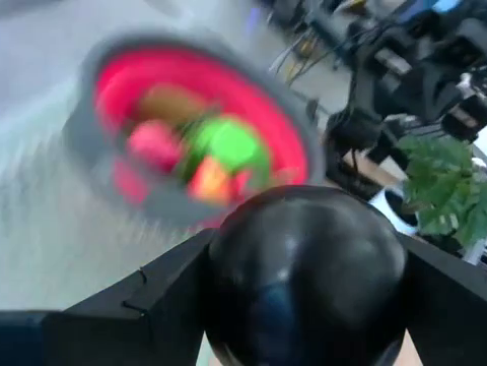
Compared with the jaws, is the strawberry at pixel (x=152, y=147) on the left or the right? Answer: left
If I wanted my jaws lined up with the brown kiwi at pixel (x=172, y=102), how far would I slide sideways in meters? Leave out the unit. Count right as positive. Answer: -0.093
The red colander at pixel (x=111, y=86), left or right of the fingertips, and how much in meters? Leave out the unit. Positive means right. Answer: -0.134
How far past the fingertips, in the pointing direction, is the green apple at pixel (x=228, y=142) in meters? Leave out the unit. Answer: 0.146
In the wrist camera image, what side-to-side and up-down translation aligns the tool tip with the green apple at pixel (x=228, y=142) in meters? Leave out the unit. Use signs: + is right and down. Answer: [-0.043, -0.002]
Work out how far left or right the dark round fruit at pixel (x=298, y=266) is from the claw. In meters, please. Leave out the unit. Use signs: + is right. Answer: -0.004
how far till the fingertips are even with the brown kiwi at pixel (x=172, y=102)
In meters, please. Leave out the unit. Answer: 0.183
If I want the jaws centered on the strawberry at pixel (x=152, y=147) vertically in the wrist view, how far up or down do I go in meters? Leave out the unit. Use signs: + is down. Answer: -0.009
